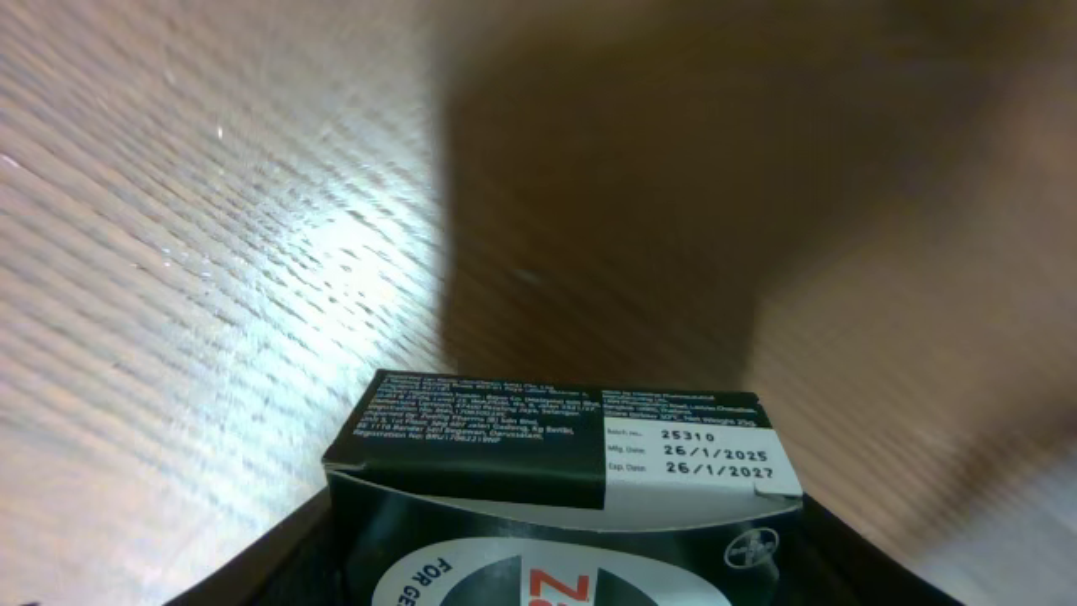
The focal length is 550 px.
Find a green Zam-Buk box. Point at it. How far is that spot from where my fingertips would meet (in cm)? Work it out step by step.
Where the fingertips would meet: at (536, 497), depth ≈ 9.5 cm
Green Zam-Buk box: at (529, 494), depth ≈ 6.9 cm
Forward = object depth - fingertip depth = 6.9 - 9.5 = -2.6 cm
Right of the fingertips ≈ -0.1 cm
Down from the fingertips ≈ -1.0 cm
Straight-line distance = sqrt(forward^2 + right^2 + down^2) = sqrt((-2.6)^2 + (-0.1)^2 + (-1.0)^2) = 2.8 cm
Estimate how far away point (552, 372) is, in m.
0.129
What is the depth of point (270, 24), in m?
0.097
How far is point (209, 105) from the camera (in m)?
0.102
